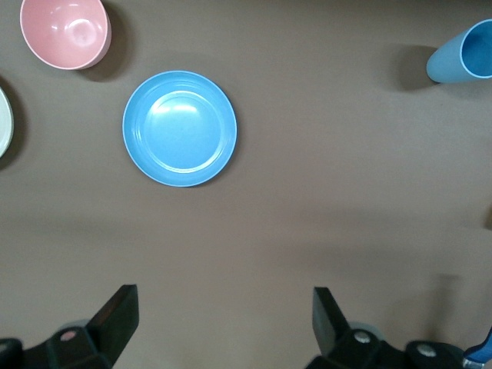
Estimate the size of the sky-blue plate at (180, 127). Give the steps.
Actual size ≈ 19.9 cm
Edge pixels: (179, 71), (179, 186)
Apparent size = 186 - 71 = 115 px
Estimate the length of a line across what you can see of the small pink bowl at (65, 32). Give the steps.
Actual size ≈ 13.5 cm
Edge pixels: (23, 34), (111, 34)
Apparent size = 111 - 23 = 88 px
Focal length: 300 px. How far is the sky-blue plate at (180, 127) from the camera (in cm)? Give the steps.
Depth = focal length × actual size / apparent size = 300 × 19.9 / 115 = 51.9 cm
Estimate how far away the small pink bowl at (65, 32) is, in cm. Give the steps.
Depth = focal length × actual size / apparent size = 300 × 13.5 / 88 = 46.0 cm
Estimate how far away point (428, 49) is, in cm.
50.9
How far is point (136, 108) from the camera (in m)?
0.518
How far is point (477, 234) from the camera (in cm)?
55.8
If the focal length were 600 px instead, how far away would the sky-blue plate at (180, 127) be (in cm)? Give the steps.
Depth = focal length × actual size / apparent size = 600 × 19.9 / 115 = 103.8 cm
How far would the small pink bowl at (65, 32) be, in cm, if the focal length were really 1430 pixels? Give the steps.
Depth = focal length × actual size / apparent size = 1430 × 13.5 / 88 = 219.4 cm
